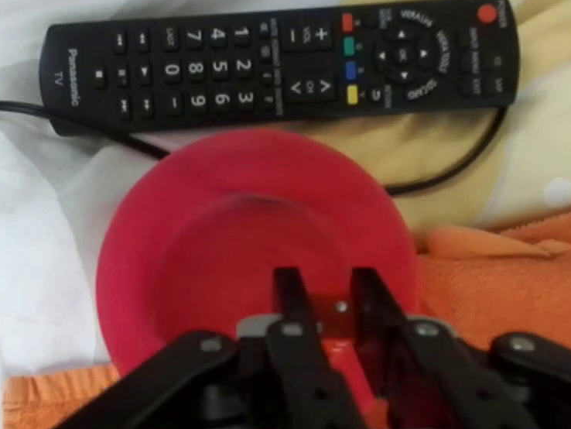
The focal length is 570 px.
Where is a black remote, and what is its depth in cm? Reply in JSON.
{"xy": [420, 56], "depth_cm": 25.1}
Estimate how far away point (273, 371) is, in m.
0.113
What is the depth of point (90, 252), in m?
0.252
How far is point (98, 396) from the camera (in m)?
0.103
